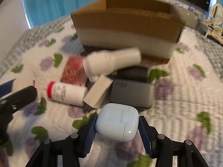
> Width of the earbud case near x=117, y=122 please.
4.3 centimetres.
> Give me the depth of the earbud case near x=117, y=122.
9.4 centimetres.
